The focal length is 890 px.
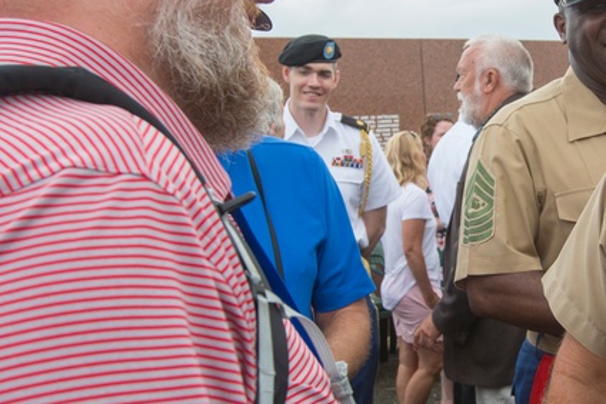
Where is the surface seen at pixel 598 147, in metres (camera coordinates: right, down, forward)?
(0.91, -0.17, 2.66)

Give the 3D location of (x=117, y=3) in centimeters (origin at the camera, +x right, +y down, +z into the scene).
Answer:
(-22, -24, 115)

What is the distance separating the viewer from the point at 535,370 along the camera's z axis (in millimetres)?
2628

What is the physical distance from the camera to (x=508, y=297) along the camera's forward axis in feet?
8.34

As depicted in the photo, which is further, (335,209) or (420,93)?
(420,93)

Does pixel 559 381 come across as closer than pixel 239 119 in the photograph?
No

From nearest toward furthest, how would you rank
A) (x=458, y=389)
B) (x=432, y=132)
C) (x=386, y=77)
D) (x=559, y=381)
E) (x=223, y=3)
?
(x=223, y=3) → (x=559, y=381) → (x=458, y=389) → (x=432, y=132) → (x=386, y=77)

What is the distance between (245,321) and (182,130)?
0.38m

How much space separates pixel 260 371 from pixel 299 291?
1470mm

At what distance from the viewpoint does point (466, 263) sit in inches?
105

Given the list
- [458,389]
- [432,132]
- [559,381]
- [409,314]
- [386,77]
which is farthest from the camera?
[386,77]

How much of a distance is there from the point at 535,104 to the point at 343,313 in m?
0.91

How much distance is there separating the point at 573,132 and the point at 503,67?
67.2 inches

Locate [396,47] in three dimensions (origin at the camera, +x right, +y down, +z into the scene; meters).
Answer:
(1.38, -2.26, 13.02)

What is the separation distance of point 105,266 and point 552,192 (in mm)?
2046

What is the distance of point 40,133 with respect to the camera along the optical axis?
872mm

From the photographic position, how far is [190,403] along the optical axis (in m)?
0.79

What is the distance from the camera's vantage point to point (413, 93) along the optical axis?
13038 millimetres

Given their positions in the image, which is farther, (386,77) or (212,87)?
(386,77)

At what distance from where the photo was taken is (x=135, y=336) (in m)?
0.79

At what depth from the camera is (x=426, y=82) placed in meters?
13.1

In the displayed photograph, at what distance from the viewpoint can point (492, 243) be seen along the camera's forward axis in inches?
103

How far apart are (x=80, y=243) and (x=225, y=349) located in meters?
0.17
